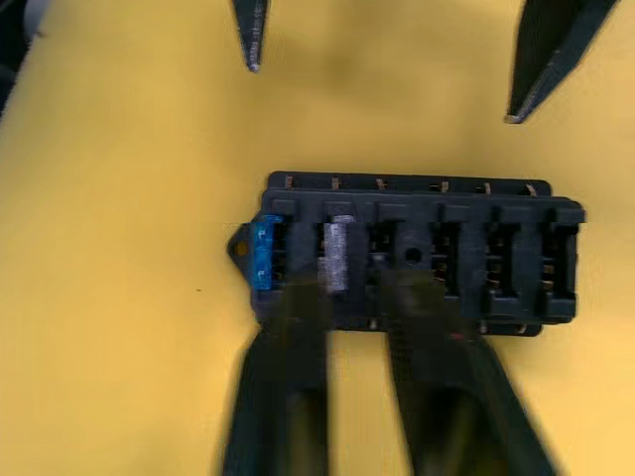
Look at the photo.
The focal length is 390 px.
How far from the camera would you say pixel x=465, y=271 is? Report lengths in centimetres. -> 10.8 cm
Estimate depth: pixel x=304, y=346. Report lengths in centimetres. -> 6.6 cm
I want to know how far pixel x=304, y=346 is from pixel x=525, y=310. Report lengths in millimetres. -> 74 mm
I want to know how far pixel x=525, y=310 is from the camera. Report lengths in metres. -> 0.107 m
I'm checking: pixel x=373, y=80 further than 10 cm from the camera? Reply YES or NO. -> YES
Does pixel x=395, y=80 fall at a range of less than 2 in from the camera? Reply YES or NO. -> NO
